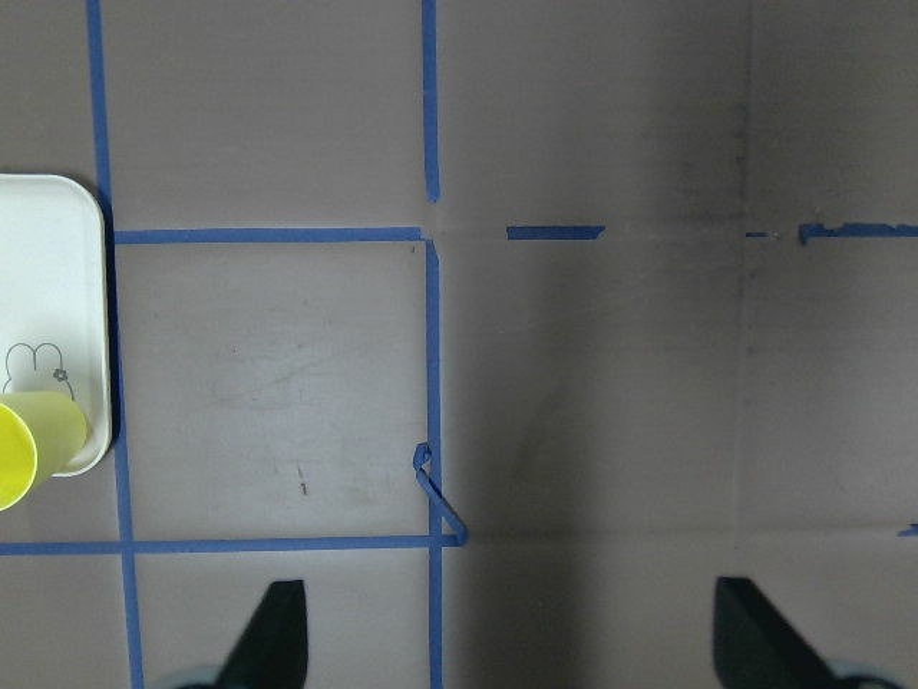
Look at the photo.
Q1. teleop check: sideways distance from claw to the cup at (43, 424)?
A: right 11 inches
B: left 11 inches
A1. B

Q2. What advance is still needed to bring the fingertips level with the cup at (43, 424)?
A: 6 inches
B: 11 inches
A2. B

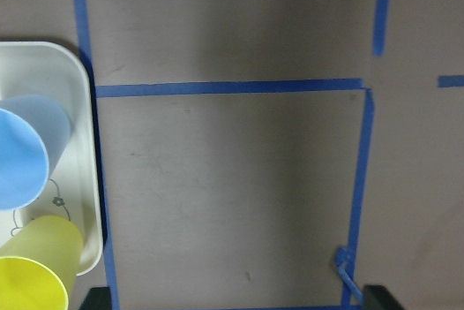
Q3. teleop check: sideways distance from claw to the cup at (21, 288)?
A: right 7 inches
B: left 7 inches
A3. B

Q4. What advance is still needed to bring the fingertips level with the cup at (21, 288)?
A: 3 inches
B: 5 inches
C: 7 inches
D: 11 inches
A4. C

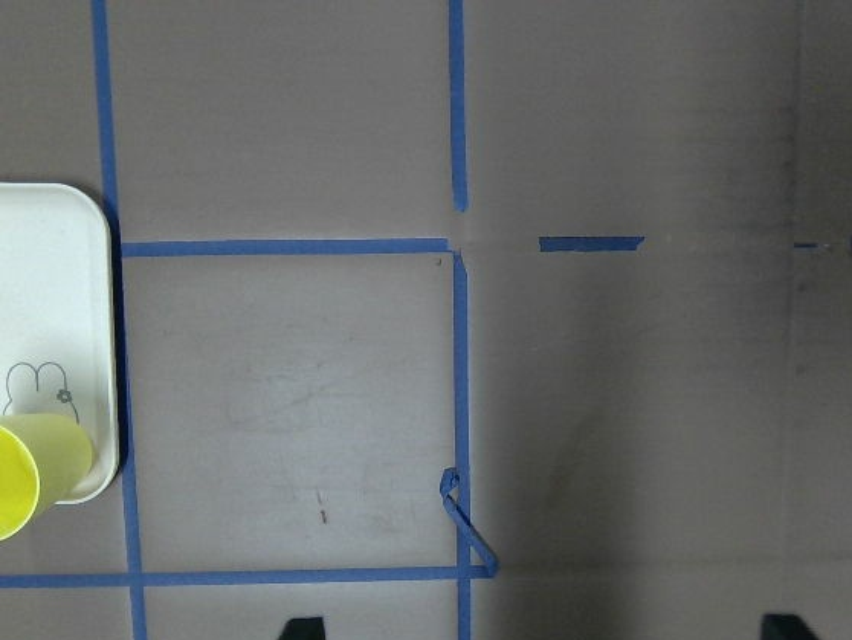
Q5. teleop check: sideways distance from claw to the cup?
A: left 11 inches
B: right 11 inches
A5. A

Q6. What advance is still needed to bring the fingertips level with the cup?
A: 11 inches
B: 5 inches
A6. A

